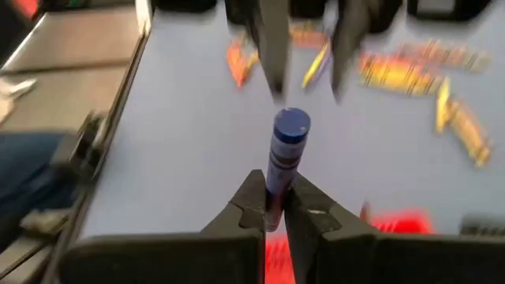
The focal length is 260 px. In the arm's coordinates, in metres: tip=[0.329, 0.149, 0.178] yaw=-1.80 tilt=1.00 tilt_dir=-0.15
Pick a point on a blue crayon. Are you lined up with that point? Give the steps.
Blue crayon: at (282, 161)
Spot straight below the gripper: (283, 265)
Offset right in the image ~ 0.003 m
Offset up in the image ~ -0.012 m (measured parallel to the ground, though from here the point appears above the landing spot)
Image right, in the arm's axes = (cos(yaw), sin(yaw)) = (cos(-1.80), sin(-1.80)) = (-0.227, -0.974)
Image up, in the arm's axes = (-sin(yaw), cos(yaw)) = (0.974, -0.227)
Move = offset right * image right + offset up * image up = 0.003 * (-0.227, -0.974) + (-0.012) * (0.974, -0.227) = (-0.012, 0.000) m
Target = tip + move = (0.329, 0.149) + (-0.012, 0.000) = (0.317, 0.149) m
Length of the move = sqrt((-0.012)**2 + 0.000**2) = 0.012 m
Lined up (within 0.02 m)? 0.012 < 0.02, so yes
